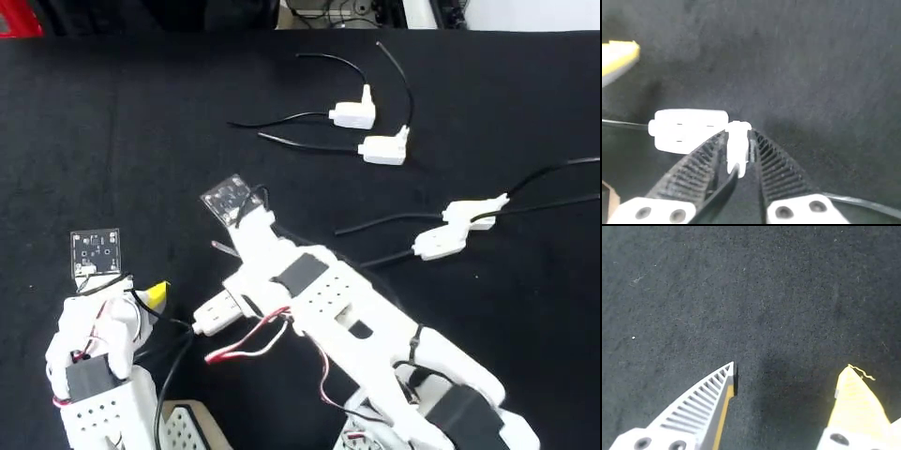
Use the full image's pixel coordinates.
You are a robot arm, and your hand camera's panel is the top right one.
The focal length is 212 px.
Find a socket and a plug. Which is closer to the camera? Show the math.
Socket: at (688, 129), depth ≈ 14.4 cm
Plug: at (737, 142), depth ≈ 12.2 cm
Compare the depths: 12.2 < 14.4
Closer: plug
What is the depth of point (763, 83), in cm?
15.7
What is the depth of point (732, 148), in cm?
12.0
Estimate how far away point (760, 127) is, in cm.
16.0
